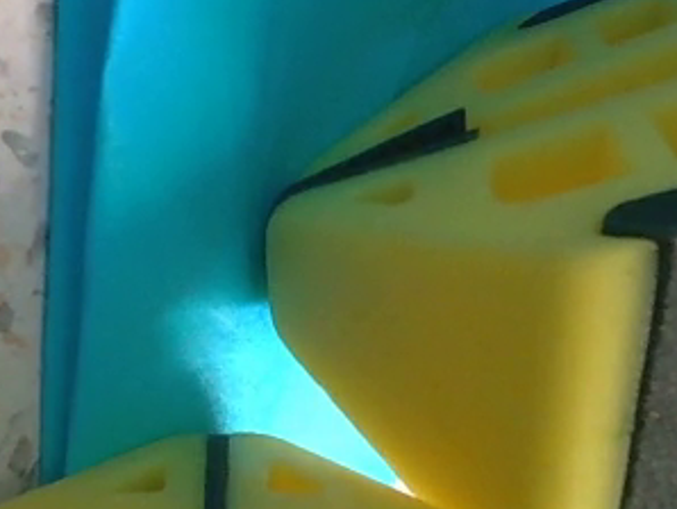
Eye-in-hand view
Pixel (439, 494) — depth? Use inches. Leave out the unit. 3
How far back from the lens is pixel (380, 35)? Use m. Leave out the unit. 0.09
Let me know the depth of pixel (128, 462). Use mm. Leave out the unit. 81
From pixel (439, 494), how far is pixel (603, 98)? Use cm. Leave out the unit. 4
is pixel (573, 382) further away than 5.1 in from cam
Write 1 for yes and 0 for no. 0
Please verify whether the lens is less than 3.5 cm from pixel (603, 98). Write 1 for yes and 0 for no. 0
